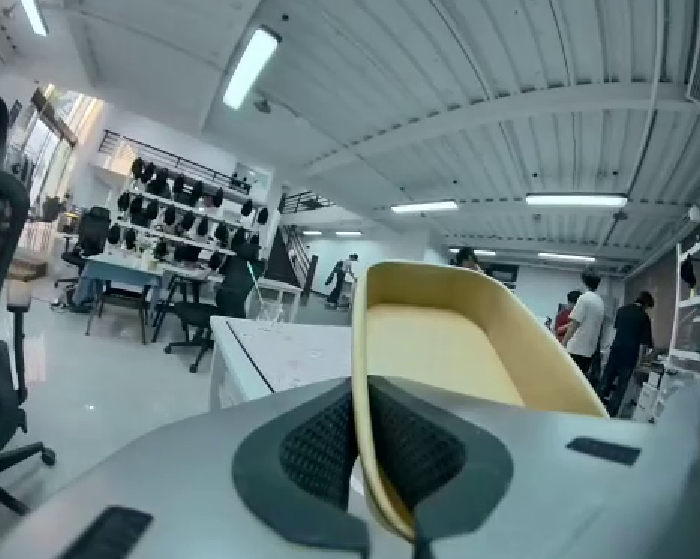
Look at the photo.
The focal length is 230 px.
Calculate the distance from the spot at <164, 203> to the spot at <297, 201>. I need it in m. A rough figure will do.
3.93
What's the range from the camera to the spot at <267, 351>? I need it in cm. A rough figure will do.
60
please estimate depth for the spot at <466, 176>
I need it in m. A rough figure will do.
2.97
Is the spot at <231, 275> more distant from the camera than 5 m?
No.
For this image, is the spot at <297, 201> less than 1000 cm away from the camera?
Yes.
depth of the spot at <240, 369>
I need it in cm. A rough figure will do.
45
